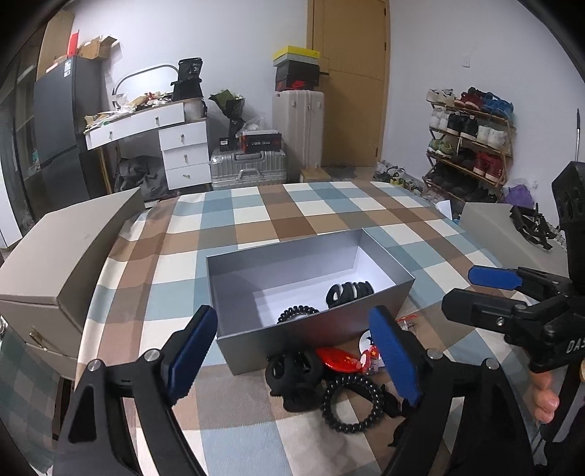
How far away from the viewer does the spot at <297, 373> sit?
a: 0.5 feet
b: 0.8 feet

a

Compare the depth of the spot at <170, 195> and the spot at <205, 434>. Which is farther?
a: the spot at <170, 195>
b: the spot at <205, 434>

a

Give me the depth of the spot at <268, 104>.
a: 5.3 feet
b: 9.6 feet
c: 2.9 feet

a

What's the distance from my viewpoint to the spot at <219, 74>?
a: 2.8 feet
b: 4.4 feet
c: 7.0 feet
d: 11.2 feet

b

